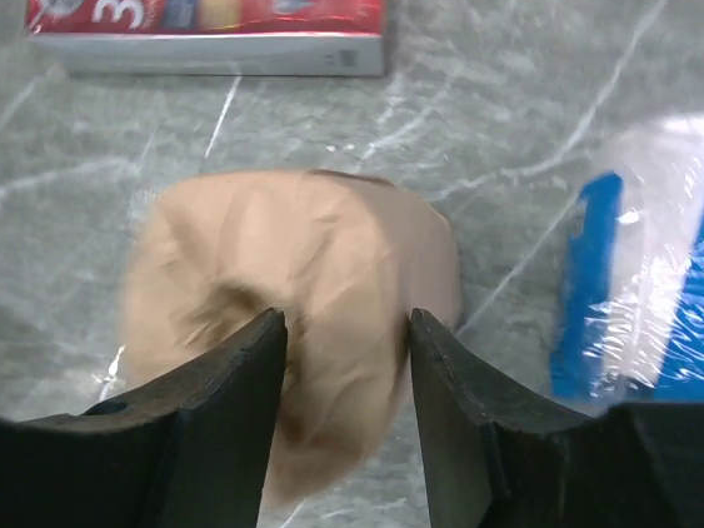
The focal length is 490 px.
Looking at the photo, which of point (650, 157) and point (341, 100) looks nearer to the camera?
point (650, 157)

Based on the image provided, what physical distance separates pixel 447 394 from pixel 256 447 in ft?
0.17

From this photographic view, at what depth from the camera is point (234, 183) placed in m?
0.15

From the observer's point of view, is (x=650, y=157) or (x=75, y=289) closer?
(x=650, y=157)

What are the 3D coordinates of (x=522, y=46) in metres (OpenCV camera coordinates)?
(0.101, -0.129, 0.287)

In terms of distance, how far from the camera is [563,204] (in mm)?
273

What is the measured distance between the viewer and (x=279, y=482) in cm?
14.3

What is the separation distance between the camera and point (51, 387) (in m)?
0.28

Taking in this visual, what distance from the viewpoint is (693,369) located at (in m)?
0.16

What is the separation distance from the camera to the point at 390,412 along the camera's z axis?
14.3cm

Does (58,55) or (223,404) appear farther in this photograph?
(58,55)

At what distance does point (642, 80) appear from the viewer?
0.28m

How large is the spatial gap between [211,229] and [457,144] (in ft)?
0.58

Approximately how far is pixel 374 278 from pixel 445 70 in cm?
20.0

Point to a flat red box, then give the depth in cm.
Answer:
[210,11], 26.2 cm

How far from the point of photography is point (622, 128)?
0.908ft

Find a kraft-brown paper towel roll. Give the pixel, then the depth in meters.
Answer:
(291,325), 0.139 meters

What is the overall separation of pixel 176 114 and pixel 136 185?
0.161 feet

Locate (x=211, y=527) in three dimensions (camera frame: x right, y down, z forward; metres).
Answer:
(-0.023, 0.044, 0.082)
